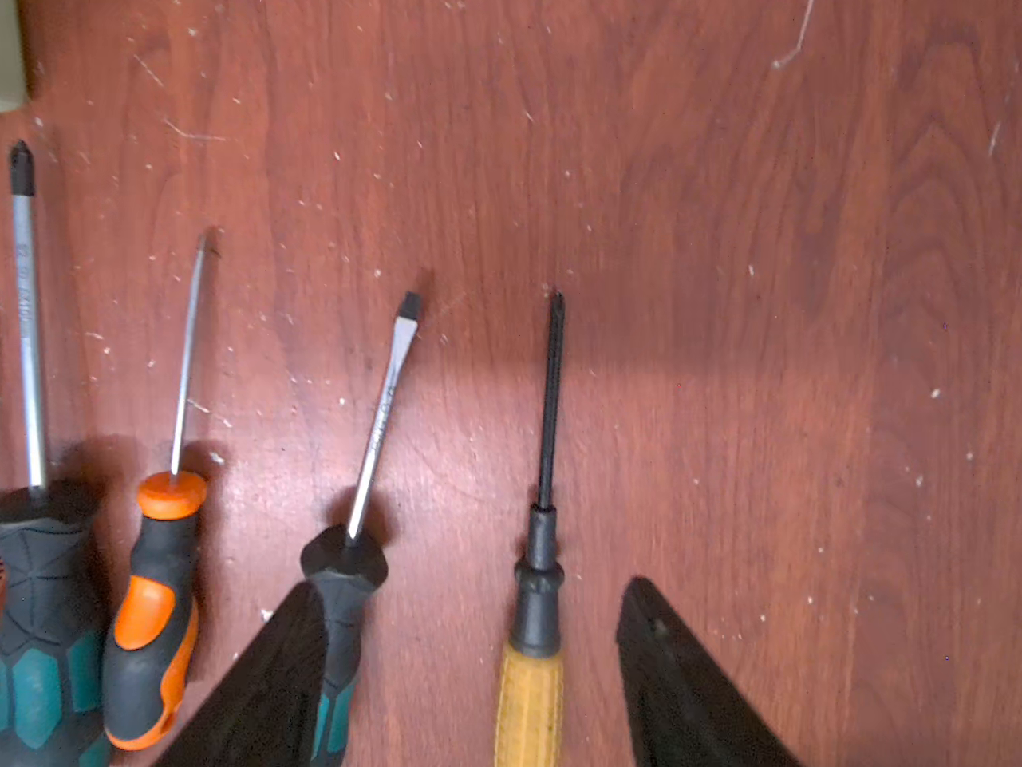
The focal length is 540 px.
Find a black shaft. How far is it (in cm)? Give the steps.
Position in the image: (558, 301)
Edge pixels: (543, 508), (558, 292)
Apparent span = sqrt((558 - 543)^2 + (508 - 292)^2) = 217 px
Physical span ≈ 6.6 cm
Depth = focal length * physical span / apparent span = 540 * 6.6 / 217 = 16.4 cm
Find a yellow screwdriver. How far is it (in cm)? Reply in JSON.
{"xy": [526, 757], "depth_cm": 17.4}
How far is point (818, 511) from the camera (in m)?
0.184
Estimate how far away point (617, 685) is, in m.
0.191
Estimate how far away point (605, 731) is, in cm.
19.3
